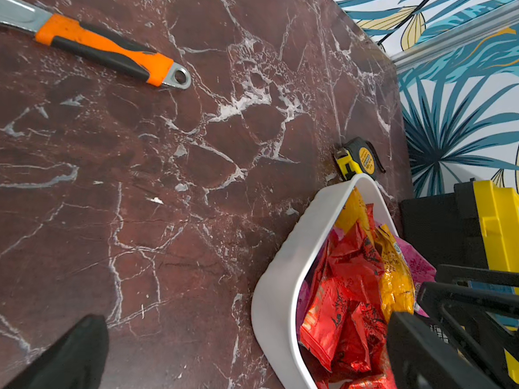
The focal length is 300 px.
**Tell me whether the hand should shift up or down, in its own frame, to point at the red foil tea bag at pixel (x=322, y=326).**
down

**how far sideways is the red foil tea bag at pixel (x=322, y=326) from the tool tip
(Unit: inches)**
right: 2.6 in

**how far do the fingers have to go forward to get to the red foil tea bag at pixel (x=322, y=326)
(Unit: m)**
0.105 m

